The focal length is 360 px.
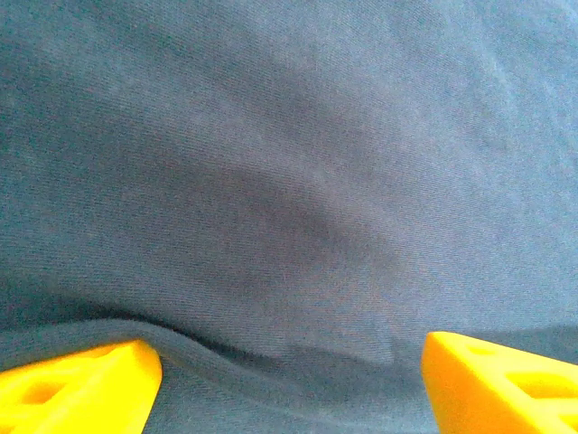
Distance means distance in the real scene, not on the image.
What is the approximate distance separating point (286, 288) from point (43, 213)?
0.067 meters

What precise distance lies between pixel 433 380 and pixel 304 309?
40mm

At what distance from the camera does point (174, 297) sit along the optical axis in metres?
0.093

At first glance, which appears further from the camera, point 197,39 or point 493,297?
point 493,297

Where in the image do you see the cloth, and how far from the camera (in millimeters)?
(289, 180), 109 millimeters

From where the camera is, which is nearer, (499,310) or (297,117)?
(297,117)

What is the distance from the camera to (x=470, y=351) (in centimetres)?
7.9

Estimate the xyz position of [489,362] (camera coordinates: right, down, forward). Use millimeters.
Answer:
(42, 30, 73)

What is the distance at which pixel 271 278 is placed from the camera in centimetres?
10.6

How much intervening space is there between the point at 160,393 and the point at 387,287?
0.081m

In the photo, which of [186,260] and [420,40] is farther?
[420,40]

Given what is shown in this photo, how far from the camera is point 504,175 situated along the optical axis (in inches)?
6.23

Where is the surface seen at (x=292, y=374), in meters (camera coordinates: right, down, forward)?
(0.003, 0.048, 0.108)

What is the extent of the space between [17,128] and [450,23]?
15.1 cm

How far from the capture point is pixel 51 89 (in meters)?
0.080

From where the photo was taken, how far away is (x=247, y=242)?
0.103 meters

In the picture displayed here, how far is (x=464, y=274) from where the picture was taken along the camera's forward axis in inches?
5.72

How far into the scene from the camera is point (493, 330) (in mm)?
146
